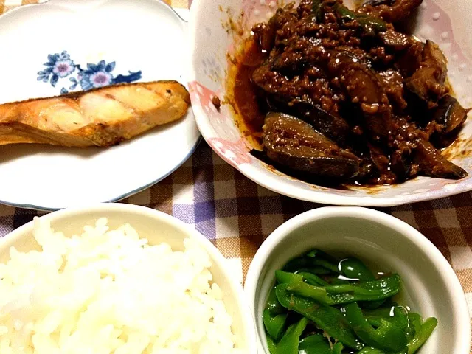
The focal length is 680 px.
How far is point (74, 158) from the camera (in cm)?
35.3
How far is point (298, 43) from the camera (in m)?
0.35
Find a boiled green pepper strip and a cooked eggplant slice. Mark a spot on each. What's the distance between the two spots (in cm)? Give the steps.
Boiled green pepper strip: at (341, 290), depth ~ 28.8 cm
Cooked eggplant slice: at (301, 102), depth ~ 33.6 cm
Difference across the image ~ 8.6 cm
Depth difference = 33.6 - 28.8 = 4.8 cm
Straight-line distance = sqrt(difference across the image**2 + depth difference**2) = sqrt(8.6**2 + 4.8**2) = 9.8 cm
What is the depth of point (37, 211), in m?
0.34
